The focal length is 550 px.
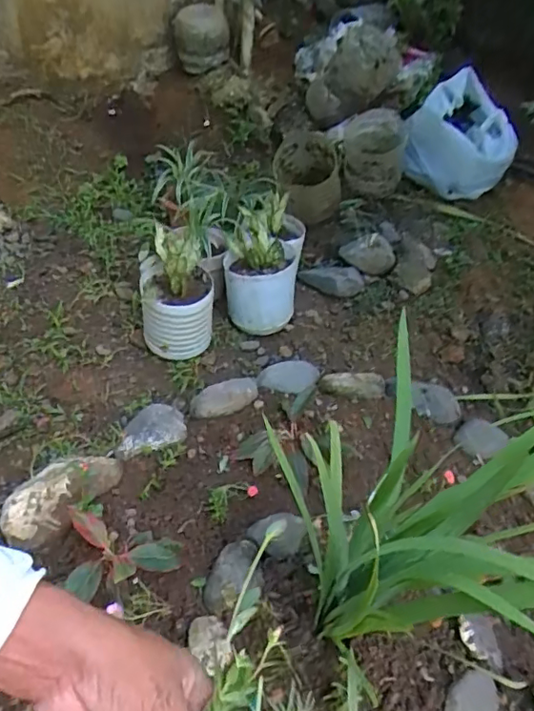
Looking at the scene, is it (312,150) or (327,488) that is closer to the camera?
(327,488)

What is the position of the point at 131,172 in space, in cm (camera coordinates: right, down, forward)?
(-40.4, -54.2, 164.7)

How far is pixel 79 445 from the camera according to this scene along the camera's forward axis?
3.434 feet

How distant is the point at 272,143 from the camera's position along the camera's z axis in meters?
1.696

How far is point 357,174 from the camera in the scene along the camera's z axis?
1.529 m

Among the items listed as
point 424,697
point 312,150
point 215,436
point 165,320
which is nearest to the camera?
point 424,697

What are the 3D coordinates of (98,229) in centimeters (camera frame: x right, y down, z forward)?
(-44.6, -33.5, 146.9)

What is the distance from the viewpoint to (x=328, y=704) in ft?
2.218

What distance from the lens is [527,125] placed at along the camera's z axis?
182.8cm

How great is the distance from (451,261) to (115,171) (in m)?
0.991

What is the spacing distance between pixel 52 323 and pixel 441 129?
110.5 cm

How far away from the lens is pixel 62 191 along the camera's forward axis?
1.532 meters

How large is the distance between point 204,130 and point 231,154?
0.128 meters

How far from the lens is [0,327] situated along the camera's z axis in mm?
1232

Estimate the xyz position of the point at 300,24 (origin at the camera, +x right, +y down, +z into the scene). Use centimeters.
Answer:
(12.3, -120.2, 201.0)

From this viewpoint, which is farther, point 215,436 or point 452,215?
point 452,215

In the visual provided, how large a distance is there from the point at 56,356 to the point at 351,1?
170.4 centimetres

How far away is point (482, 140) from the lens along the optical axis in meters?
1.480

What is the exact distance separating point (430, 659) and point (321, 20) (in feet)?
6.818

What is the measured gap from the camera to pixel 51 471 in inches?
34.78

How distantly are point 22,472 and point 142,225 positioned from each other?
0.728m

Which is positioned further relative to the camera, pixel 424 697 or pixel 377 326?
pixel 377 326

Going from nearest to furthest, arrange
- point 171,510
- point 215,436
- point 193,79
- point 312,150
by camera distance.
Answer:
point 171,510 → point 215,436 → point 312,150 → point 193,79
